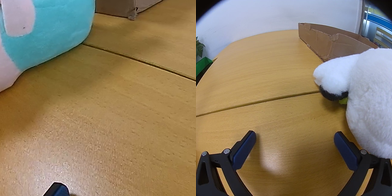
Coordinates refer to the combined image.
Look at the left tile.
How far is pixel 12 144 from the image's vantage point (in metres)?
0.156

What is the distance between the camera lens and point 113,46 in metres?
0.210

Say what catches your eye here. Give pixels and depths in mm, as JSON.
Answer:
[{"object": "round wooden table", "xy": [179, 109], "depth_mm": 140}, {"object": "teal shirt", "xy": [52, 25], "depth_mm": 166}]

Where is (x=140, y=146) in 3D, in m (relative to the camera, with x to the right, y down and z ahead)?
(0.026, 0.030, 0.128)

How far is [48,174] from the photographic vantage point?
0.131 m

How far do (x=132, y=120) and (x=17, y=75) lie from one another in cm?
11.8

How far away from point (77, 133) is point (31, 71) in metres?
0.101

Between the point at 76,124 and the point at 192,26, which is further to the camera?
the point at 192,26

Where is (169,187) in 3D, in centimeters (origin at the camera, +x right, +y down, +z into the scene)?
(3.8, 5.0, 10.6)

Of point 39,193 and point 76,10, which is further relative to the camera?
point 76,10

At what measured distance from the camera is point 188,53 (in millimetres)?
181

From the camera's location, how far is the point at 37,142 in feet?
0.494

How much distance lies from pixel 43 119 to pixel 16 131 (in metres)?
0.026

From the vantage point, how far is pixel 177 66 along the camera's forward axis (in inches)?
6.72

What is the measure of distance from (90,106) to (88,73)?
39 mm

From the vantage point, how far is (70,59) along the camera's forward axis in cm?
21.1

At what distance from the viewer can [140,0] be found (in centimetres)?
22.8

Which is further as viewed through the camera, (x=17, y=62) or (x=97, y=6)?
(x=97, y=6)
